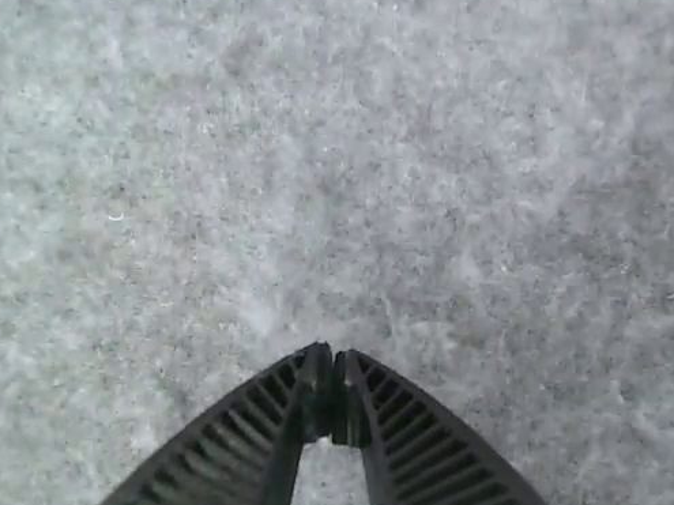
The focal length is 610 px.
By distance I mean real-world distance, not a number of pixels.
Say how far point (x=411, y=327) is from point (x=346, y=263).
Around 21 mm, point to point.
how far is it point (x=275, y=56) to point (x=42, y=3)
Roughly 60 mm in a straight line.
What depth would a depth sensor at the camera report for point (x=346, y=263)?
140 mm.
How much distance separates the camera from point (x=428, y=55)?
Around 144 mm.
